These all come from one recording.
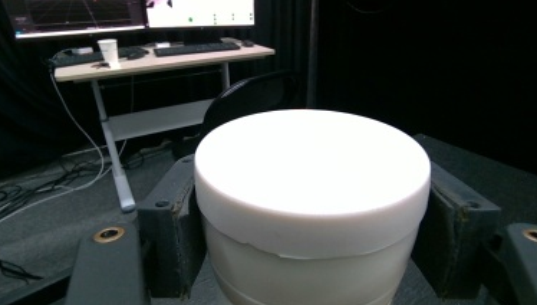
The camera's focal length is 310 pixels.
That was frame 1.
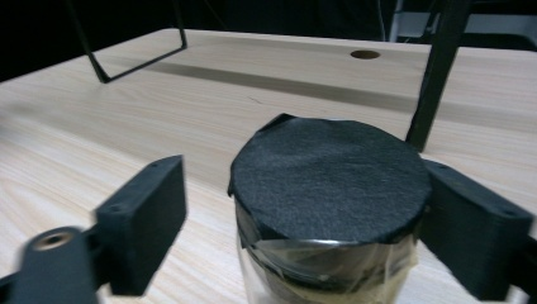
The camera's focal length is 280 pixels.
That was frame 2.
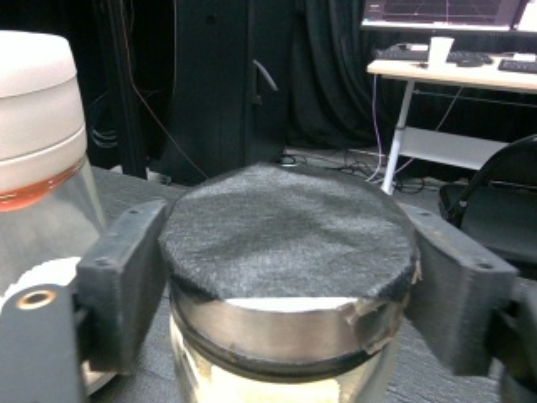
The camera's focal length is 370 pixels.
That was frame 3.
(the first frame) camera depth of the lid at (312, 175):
5.9 cm
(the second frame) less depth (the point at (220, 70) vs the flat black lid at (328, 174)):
the flat black lid at (328, 174)
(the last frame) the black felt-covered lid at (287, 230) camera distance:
6.5 cm
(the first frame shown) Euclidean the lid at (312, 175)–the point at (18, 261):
177.4 cm
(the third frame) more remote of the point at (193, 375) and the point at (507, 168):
the point at (507, 168)
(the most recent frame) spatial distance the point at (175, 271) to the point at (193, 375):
2.5 cm
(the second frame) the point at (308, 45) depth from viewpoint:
52.8 cm
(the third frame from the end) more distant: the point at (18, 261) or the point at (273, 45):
the point at (273, 45)
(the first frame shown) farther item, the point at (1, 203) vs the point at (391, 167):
the point at (1, 203)
